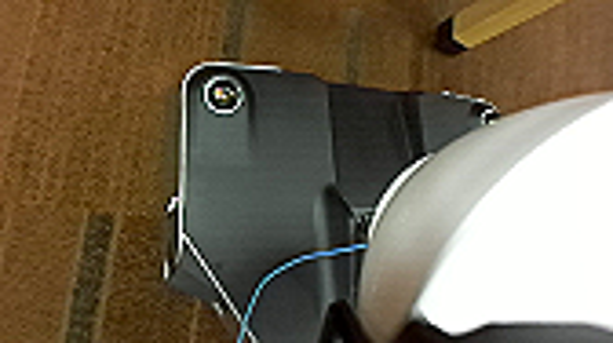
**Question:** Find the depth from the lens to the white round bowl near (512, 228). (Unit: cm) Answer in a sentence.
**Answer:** The white round bowl near (512, 228) sits 14.3 centimeters from the camera.

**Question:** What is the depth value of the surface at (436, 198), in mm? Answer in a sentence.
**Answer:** Seen from the camera, the surface at (436, 198) lies at a depth of 170 millimeters.

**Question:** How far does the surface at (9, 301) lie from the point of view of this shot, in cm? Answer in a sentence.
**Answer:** Seen from the camera, the surface at (9, 301) lies at a depth of 58.5 centimeters.

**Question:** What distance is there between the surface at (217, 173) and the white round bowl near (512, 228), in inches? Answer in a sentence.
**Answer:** In the real scene, the surface at (217, 173) and the white round bowl near (512, 228) are separated by 15.1 inches, point to point.

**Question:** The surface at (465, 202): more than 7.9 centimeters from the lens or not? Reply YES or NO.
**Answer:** YES

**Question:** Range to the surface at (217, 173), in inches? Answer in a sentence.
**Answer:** In camera coordinates, the surface at (217, 173) has a depth of 18.1 inches.

